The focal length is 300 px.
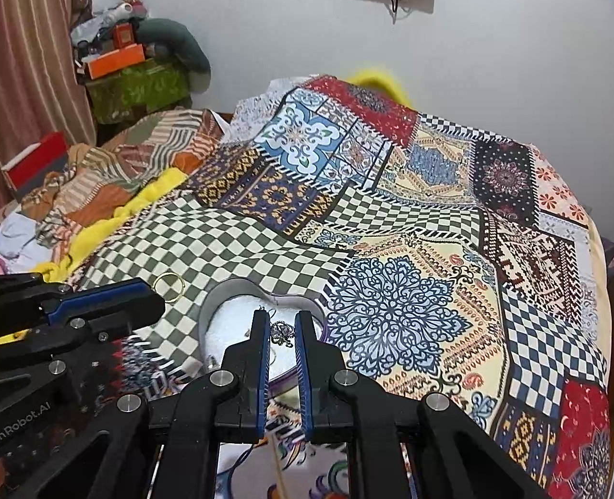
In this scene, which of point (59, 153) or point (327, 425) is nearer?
point (327, 425)

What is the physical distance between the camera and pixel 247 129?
1.622 feet

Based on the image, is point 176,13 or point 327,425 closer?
point 327,425

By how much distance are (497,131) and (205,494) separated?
145.2 cm

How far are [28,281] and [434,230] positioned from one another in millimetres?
376

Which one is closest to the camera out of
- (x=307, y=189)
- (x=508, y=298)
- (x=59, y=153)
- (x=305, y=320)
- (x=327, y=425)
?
(x=327, y=425)

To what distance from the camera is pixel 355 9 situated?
3.039ft

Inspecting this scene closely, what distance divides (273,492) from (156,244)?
264mm

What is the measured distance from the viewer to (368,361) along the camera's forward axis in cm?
22.1

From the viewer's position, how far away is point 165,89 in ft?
4.168

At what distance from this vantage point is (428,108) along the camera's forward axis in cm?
112.6

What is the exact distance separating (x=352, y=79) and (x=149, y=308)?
134.3cm

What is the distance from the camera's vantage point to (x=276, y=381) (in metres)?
0.189

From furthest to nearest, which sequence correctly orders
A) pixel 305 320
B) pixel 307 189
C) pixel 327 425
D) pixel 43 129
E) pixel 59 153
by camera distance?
pixel 43 129
pixel 59 153
pixel 307 189
pixel 305 320
pixel 327 425

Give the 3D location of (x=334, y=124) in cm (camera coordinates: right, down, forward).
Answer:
(5.1, -21.6, 48.4)

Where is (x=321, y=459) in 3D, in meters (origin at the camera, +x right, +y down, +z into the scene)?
(0.012, 0.126, 0.146)

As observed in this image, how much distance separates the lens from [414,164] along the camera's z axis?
0.514 metres

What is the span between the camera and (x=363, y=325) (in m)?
0.240

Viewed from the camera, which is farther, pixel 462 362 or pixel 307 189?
pixel 307 189

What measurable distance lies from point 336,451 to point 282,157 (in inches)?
15.81

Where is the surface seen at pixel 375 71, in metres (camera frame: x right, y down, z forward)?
(0.316, -0.771, 1.105)

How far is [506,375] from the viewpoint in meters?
0.178

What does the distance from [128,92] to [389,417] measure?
1.563m
